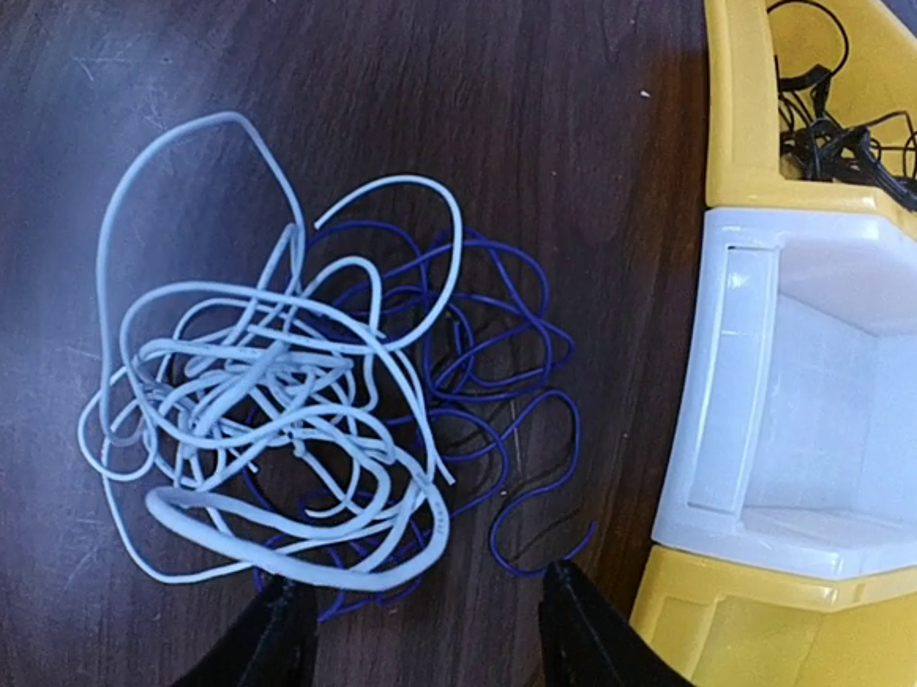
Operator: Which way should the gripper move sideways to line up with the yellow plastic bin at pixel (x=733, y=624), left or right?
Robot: Right
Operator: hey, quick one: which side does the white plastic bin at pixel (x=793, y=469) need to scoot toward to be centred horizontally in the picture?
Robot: Left
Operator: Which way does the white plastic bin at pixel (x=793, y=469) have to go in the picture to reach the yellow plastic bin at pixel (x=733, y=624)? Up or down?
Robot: Down
